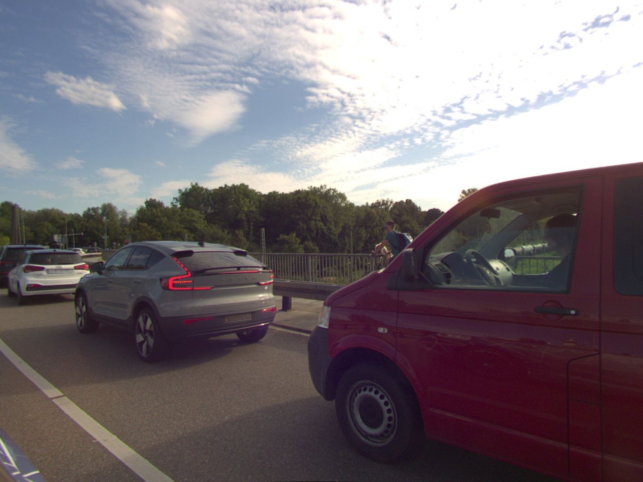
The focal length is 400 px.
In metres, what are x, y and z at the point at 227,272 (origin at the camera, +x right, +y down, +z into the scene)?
(-1.21, 0.40, 5.12)

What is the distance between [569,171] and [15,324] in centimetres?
964

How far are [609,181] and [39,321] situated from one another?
32.1ft

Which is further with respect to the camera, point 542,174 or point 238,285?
point 238,285

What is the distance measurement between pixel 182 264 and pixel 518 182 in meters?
3.97

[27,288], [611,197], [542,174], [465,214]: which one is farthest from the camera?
[27,288]

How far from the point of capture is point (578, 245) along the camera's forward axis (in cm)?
241

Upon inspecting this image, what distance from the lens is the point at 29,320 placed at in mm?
8401

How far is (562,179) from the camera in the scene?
87.0 inches

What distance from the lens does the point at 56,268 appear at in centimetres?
1087

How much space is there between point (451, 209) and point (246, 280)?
11.3 ft

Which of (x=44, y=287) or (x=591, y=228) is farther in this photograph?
(x=44, y=287)

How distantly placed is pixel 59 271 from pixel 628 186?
12.6 m

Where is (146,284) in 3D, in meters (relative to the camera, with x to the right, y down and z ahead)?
(-2.25, 0.55, 5.13)

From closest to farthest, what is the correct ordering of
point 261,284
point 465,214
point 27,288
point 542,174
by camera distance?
point 542,174, point 465,214, point 261,284, point 27,288

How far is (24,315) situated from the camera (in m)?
9.18

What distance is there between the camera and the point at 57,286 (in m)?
10.8

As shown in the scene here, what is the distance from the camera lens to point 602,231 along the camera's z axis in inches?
80.5

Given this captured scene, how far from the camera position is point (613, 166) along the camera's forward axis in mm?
2079

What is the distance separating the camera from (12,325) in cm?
794

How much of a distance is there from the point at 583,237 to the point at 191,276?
4.10 m

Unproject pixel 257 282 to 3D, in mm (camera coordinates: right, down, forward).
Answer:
(-885, 564, 5520)

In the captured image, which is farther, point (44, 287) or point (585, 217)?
point (44, 287)
